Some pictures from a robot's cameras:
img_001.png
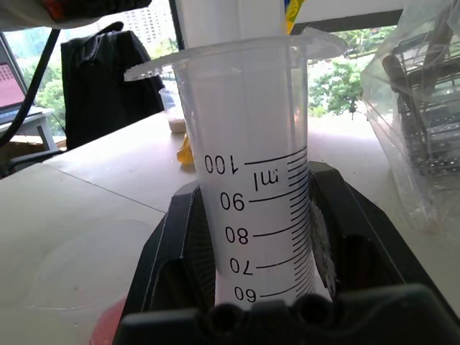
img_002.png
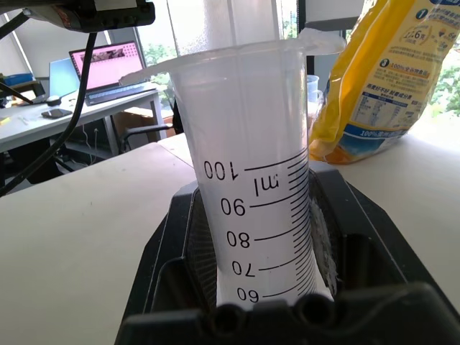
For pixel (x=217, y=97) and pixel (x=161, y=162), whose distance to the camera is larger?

pixel (x=161, y=162)

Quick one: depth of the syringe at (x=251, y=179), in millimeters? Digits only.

70

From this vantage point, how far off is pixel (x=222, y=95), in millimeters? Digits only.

65

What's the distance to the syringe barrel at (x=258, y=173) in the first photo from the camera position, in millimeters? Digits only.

71

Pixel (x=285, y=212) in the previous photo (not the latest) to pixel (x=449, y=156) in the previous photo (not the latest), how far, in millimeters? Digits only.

279

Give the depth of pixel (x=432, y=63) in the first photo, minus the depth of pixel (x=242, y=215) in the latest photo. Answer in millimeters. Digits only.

176

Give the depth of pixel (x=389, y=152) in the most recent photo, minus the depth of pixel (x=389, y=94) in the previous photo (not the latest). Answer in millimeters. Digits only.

170

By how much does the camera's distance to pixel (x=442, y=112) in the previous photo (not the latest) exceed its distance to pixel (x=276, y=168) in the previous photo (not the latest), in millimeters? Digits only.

184

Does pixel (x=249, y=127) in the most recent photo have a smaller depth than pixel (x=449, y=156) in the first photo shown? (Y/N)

Y.

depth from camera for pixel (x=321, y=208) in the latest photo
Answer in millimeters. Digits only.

72

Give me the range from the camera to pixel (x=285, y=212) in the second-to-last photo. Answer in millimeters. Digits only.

76

